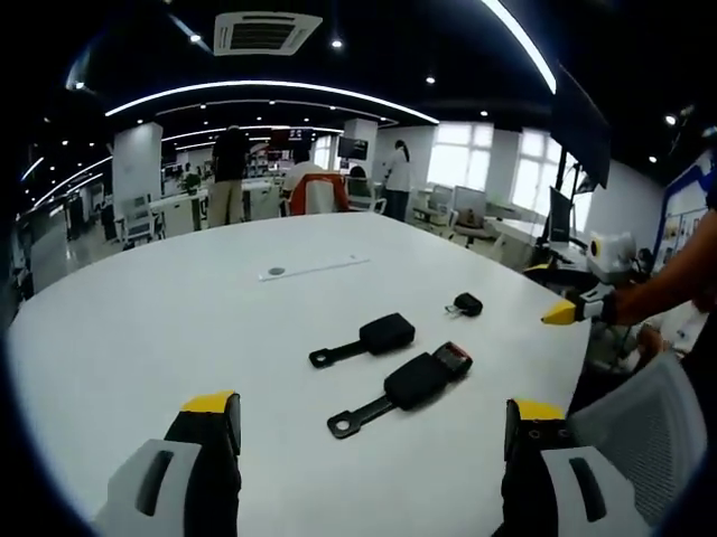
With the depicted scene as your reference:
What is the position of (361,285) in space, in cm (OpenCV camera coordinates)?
(-1.6, -0.8, 53.0)

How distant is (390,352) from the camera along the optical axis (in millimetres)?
347

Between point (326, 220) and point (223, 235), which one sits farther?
point (326, 220)

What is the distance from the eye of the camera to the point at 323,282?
20.71 inches

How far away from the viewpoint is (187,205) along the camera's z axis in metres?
2.095

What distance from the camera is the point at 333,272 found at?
22.84 inches

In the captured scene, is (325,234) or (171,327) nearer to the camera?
(171,327)

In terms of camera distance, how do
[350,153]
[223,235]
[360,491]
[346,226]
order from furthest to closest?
1. [350,153]
2. [346,226]
3. [223,235]
4. [360,491]

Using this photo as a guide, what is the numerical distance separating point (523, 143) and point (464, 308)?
5.213 m

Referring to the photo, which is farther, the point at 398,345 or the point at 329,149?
the point at 329,149

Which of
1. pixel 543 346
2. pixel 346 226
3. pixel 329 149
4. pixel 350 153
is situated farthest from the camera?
pixel 329 149

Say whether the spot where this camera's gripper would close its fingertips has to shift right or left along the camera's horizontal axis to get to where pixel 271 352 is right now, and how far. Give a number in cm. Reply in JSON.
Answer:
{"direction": "left", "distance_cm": 14.2}

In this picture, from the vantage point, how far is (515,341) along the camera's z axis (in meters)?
0.394

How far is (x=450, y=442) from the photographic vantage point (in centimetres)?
21.7

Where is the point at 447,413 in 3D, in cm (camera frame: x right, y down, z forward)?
(9.7, 15.2, 25.4)

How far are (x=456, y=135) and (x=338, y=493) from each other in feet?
20.581

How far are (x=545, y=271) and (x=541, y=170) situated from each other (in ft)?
16.135

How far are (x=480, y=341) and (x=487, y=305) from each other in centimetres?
15.7

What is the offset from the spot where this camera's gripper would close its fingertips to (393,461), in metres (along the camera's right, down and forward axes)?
(0.022, 0.116, 0.080)

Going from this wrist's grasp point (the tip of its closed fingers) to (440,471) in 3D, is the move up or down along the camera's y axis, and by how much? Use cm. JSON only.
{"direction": "down", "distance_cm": 12.8}

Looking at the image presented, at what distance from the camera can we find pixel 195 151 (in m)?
4.101

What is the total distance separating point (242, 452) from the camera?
0.574 ft

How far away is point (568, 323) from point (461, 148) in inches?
229.28

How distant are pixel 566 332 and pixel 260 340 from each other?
25.84 inches

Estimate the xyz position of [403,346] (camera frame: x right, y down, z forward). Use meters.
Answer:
(0.055, 0.089, 0.363)

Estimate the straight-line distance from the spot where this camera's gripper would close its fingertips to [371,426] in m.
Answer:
0.150

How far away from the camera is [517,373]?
0.318 meters
